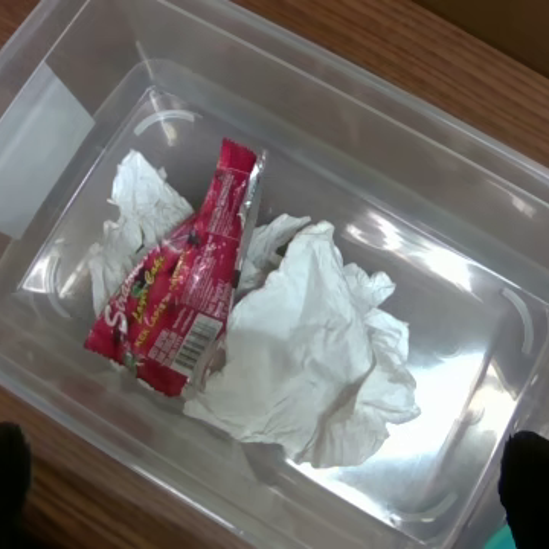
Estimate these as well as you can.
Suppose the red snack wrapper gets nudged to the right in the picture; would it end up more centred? yes
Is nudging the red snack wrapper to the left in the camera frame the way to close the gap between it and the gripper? no
